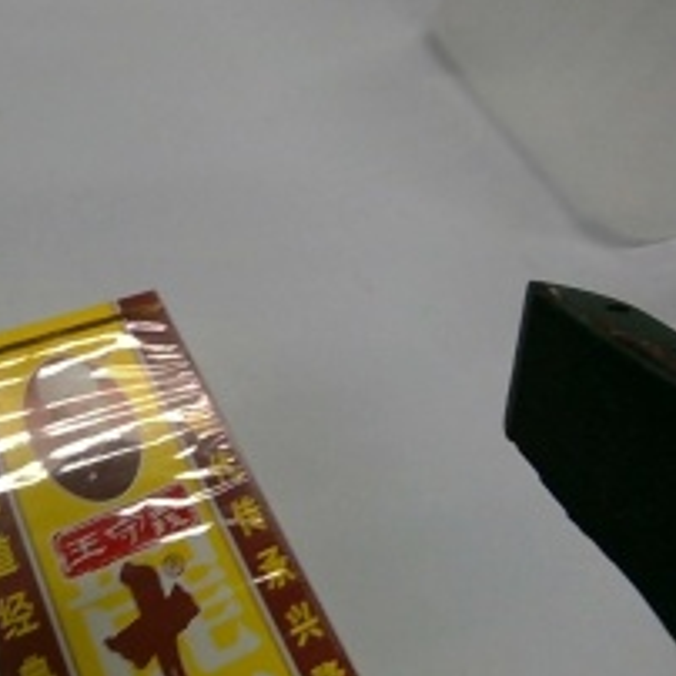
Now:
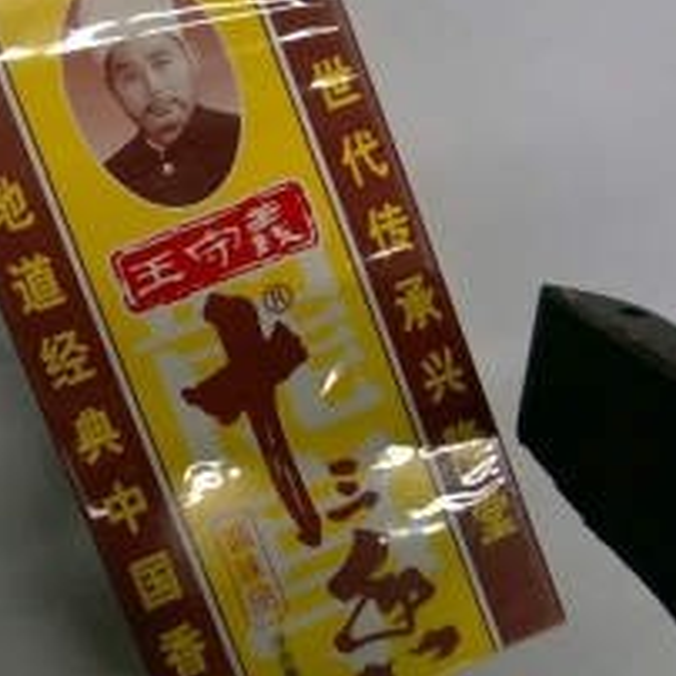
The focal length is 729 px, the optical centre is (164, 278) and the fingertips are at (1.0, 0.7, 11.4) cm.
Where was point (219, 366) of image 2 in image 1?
[132, 619]
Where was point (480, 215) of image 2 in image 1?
[313, 504]
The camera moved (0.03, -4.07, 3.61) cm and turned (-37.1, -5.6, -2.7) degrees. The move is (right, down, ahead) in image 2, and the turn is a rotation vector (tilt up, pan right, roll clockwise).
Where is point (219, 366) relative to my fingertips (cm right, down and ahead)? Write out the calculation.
In image 1: (132, 619)
Lens distortion: small
Without the rotation = (132, 619) rotated by (37.1, 5.6, 2.7) degrees = (202, 122)
Parallax in y = 122 - 366 = -244 px
Pixels from centre = 122 - 278 = -156 px
Depth = (focal length * move down - pixels from centre * move ahead) / parallax = (729 * (-4.07) - (-156) * 3.61) / (-244) = (-2967.03 - (-563.16)) / (-244) = -2403.87 / (-244) = 9.9 cm
Right of the camera = (x - centre x) * depth / focal length = (219 - 164) * 9.9 / 729 = 0.7 cm
Down from the camera = (y - centre y) * depth / focal length = (366 - 278) * 9.9 / 729 = 1.2 cm
Offset = (right, down, depth) - fingertips = (0.7, 1.2, 9.9) - (1.0, 0.7, 11.4) = (-0.3, 0.5, -1.5) cm
Is that point where the fingertips would close? yes
